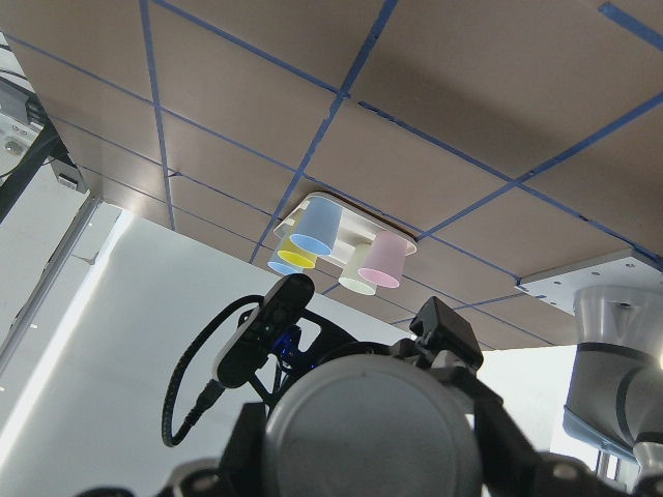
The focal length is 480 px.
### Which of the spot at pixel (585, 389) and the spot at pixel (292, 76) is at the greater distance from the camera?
The spot at pixel (585, 389).

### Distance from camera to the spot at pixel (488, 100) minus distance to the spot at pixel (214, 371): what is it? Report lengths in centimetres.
15.3 centimetres.

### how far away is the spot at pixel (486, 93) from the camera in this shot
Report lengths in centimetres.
47.8 centimetres.

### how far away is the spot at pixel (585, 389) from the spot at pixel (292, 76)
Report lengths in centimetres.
59.2 centimetres.

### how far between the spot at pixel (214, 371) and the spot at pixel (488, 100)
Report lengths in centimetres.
36.7 centimetres.

